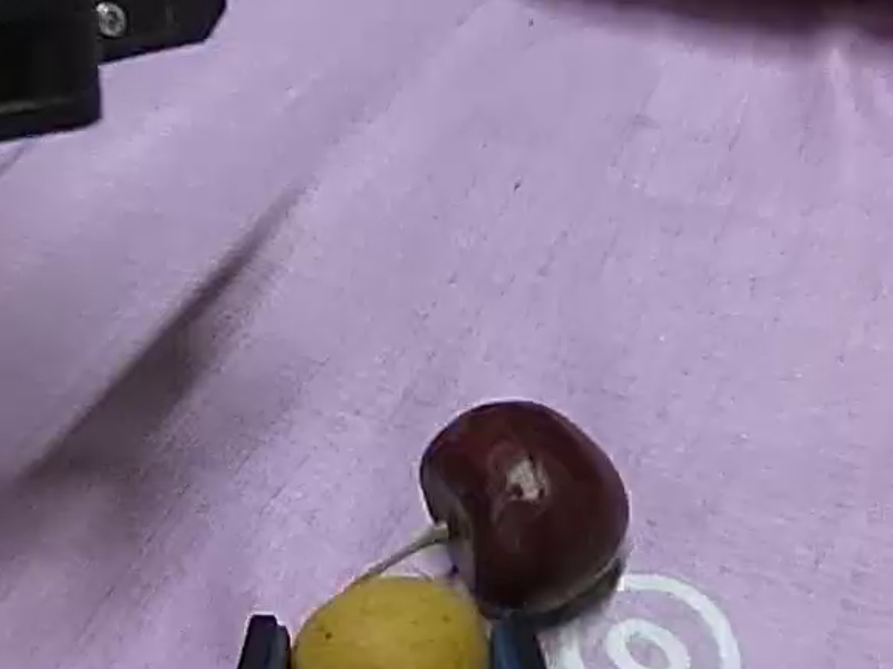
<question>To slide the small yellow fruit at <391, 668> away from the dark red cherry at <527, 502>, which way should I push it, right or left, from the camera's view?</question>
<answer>left</answer>
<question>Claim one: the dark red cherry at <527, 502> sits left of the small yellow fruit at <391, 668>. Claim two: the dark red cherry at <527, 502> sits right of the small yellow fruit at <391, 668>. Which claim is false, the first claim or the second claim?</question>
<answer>the first claim</answer>
